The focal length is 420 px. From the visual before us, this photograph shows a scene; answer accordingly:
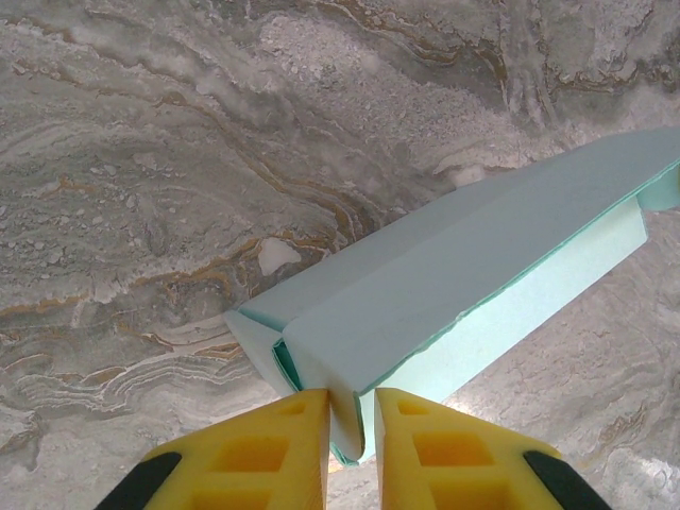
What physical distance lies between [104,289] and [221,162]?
0.08 metres

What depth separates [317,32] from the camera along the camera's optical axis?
234 millimetres

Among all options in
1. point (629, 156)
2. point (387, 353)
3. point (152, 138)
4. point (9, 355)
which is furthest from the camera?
point (152, 138)

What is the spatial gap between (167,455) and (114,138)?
0.17 metres

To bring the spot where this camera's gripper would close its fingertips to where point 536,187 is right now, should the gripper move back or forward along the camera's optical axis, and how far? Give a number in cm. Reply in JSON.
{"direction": "forward", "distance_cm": 5.2}

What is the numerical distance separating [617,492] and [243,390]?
271mm

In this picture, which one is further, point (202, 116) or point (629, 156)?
point (202, 116)

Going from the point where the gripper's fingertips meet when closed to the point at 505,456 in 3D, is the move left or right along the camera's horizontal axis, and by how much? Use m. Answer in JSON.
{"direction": "right", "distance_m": 0.022}

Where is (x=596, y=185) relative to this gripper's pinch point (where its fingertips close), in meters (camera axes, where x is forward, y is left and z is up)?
(0.042, -0.080, 0.058)

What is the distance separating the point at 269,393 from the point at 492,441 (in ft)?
0.52

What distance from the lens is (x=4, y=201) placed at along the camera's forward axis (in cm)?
17.4

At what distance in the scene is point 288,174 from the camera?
0.22 metres

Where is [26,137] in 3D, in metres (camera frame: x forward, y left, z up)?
(0.179, 0.138, 0.051)

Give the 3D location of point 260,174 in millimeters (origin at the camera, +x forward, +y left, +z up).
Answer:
(215, 44, 42)

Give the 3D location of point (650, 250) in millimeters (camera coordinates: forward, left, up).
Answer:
(322, -239, 4)

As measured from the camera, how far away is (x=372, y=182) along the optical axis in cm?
23.8

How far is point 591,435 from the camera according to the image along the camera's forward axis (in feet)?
0.92

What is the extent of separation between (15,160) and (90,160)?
0.03m

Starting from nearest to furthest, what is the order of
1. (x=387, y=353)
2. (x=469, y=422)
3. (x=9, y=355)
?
(x=469, y=422)
(x=387, y=353)
(x=9, y=355)

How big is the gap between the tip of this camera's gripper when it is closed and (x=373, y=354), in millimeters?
14

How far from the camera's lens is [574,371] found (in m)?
0.28

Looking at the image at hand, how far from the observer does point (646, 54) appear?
34.2cm

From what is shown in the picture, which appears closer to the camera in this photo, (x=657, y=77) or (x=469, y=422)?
(x=469, y=422)

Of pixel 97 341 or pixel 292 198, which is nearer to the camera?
pixel 97 341

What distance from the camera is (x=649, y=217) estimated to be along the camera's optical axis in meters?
0.33

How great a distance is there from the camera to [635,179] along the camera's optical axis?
131 millimetres

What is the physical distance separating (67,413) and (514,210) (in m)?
0.20
